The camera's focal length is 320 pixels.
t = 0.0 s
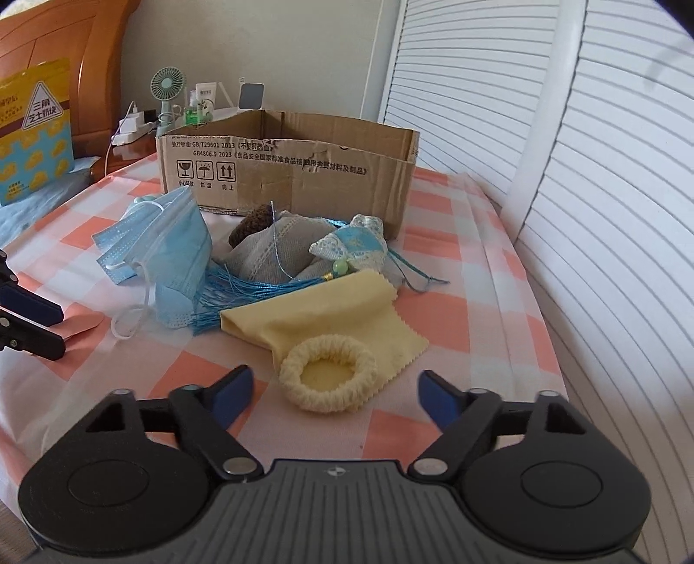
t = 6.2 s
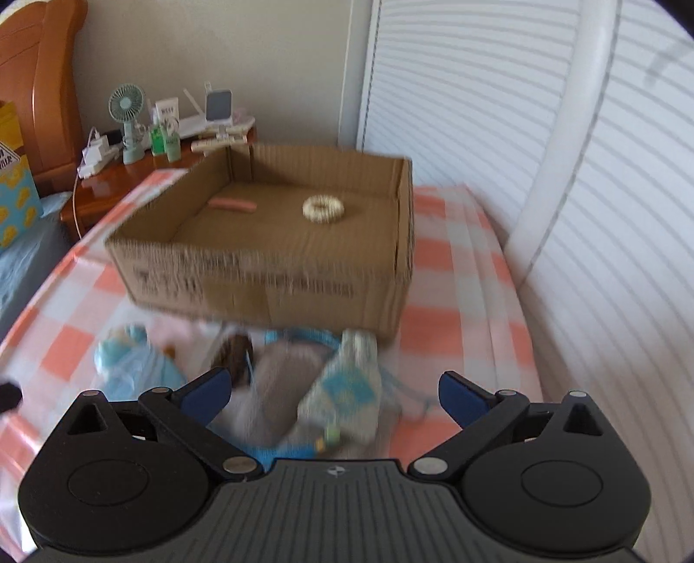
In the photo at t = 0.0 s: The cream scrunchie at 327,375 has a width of 2 inches.
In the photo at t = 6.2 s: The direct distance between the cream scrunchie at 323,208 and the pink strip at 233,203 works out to 5 inches.
